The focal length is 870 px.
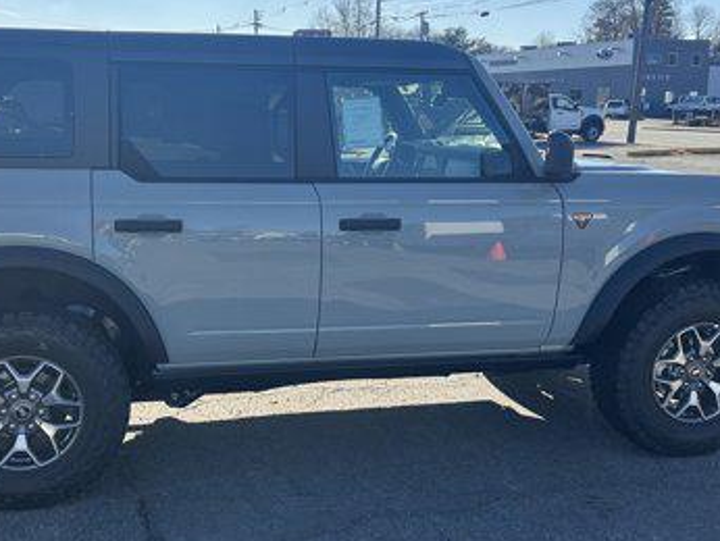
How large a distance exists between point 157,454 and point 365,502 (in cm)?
115

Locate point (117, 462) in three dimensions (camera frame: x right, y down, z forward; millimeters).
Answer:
(-1203, 956, 4176)

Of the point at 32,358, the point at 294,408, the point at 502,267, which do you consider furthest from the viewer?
the point at 294,408

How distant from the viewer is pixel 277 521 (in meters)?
3.65

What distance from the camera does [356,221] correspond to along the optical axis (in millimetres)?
3902

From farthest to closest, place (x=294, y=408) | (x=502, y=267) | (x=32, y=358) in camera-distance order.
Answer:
(x=294, y=408) > (x=502, y=267) > (x=32, y=358)

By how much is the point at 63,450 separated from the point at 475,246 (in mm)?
2085

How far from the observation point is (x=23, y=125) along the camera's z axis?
11.8ft

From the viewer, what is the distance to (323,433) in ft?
15.4

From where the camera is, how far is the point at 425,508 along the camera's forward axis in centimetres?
383

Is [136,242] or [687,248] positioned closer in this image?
[136,242]

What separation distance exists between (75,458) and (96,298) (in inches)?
27.6

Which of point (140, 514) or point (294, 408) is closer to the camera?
point (140, 514)

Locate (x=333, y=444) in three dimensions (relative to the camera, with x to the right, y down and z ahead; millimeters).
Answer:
(-141, 915, 4540)

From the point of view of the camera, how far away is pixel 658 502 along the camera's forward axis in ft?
13.2

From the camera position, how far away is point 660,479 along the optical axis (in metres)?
4.29

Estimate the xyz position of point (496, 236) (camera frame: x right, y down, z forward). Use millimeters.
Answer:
(630, -158, 4161)

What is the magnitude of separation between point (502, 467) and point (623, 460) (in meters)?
0.64

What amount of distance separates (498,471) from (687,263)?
1.54 m

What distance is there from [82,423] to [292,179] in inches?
55.7

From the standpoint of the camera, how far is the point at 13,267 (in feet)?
11.5

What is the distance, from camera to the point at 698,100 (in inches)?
2739
